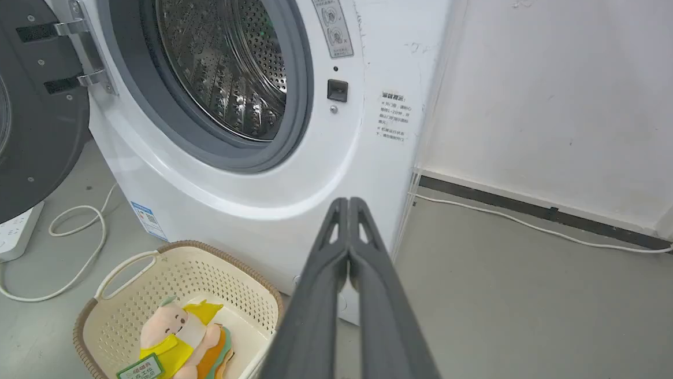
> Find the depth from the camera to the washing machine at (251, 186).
47.3cm
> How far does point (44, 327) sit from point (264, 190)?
58.0cm
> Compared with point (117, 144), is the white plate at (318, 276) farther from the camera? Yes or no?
Not in the image
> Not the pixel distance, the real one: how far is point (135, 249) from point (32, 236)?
33.0cm
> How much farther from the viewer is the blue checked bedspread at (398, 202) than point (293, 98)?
No blue checked bedspread visible
